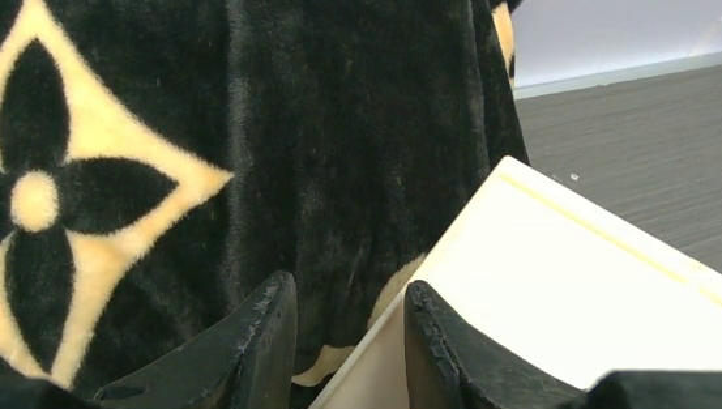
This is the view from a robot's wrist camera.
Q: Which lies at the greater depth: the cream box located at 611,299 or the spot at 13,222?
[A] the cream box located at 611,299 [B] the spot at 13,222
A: B
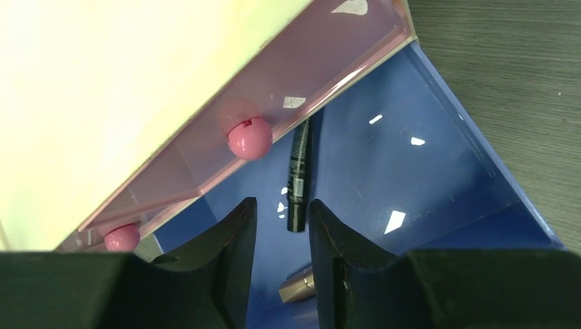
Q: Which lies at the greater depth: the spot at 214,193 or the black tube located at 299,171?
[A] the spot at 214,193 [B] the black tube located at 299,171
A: A
